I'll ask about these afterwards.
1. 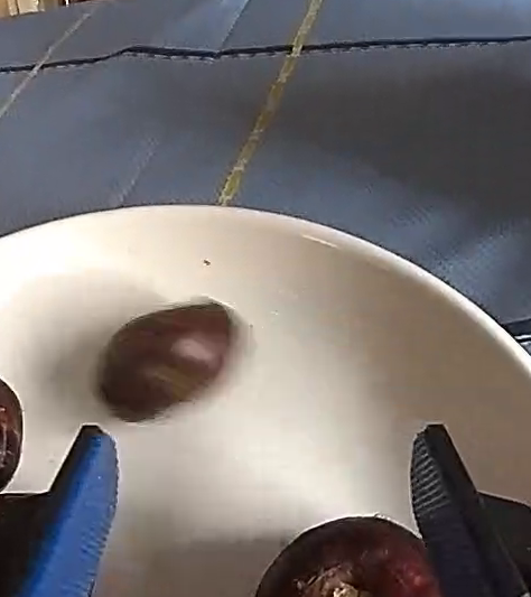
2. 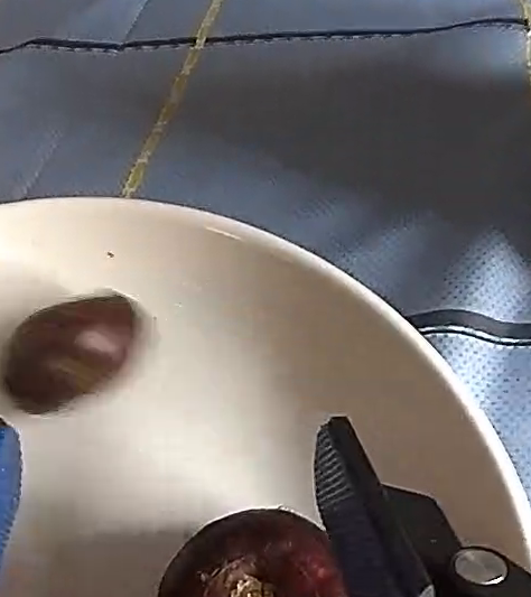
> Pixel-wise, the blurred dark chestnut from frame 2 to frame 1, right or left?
right
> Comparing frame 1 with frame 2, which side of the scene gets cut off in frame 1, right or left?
right
